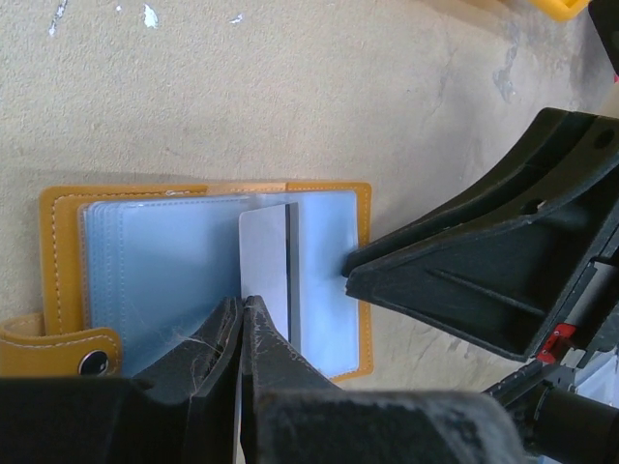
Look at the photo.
Tell me how much farther the gripper must advance to line up with the credit card near (x=265, y=253). In millimetres, please. No need to be exact.
28 mm

Does the end effector need a leftward or rightward shift to align with the open card holder near (x=62, y=251)?
left

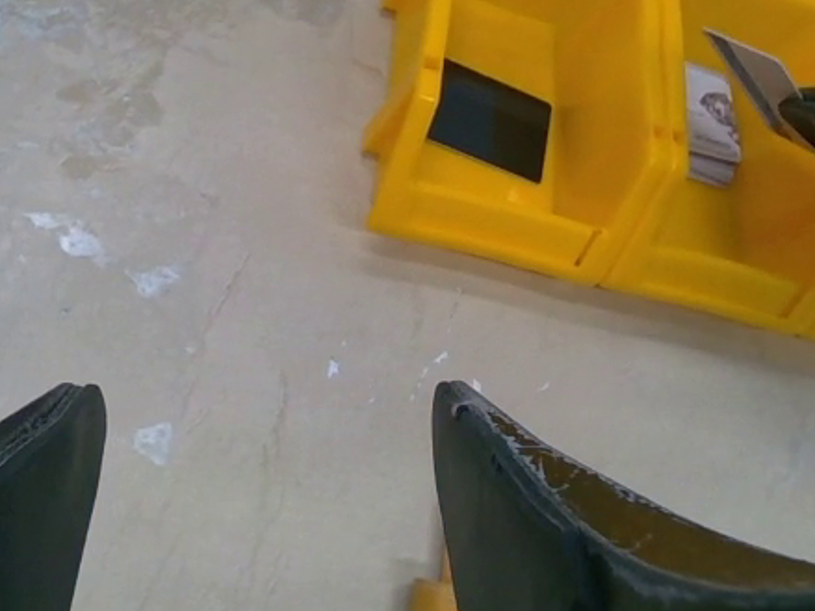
Tell me how much farther the gripper must advance to line up with the black block near (x=492, y=117). In millimetres, please. No need to be exact.
266 mm

Does the end effector need a leftward or rightward shift to align with the black block near (x=492, y=117)?
right

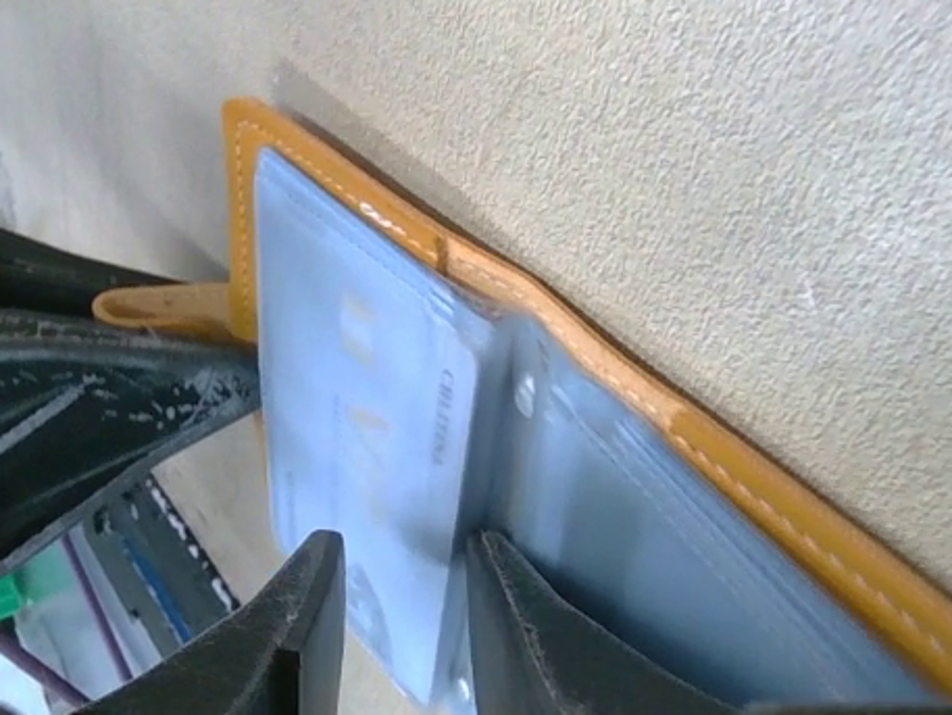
Tell me how much farther the gripper must advance to line up with the probably slick card near (x=371, y=417). In millimetres, please. No need to be exact.
16 mm

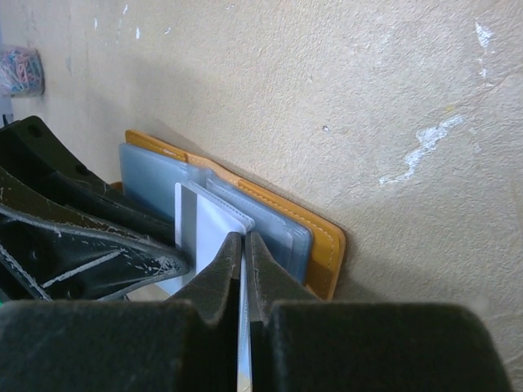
Tell me how much farther the gripper must advance to line up with the pale credit card near (x=209, y=224). In millimetres, please. No need to be exact.
14 mm

